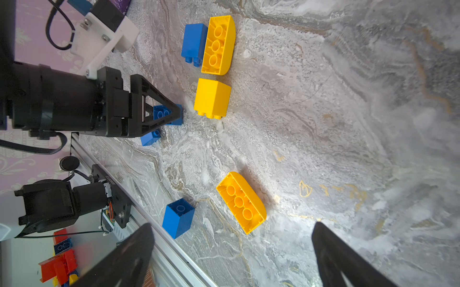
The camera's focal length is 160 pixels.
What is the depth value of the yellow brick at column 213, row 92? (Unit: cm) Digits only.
19.8

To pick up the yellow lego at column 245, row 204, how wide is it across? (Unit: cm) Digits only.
3.8

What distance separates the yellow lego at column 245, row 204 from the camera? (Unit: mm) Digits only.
194

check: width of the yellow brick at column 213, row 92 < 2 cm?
No

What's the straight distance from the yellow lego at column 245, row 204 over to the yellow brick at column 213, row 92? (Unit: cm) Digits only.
13.3

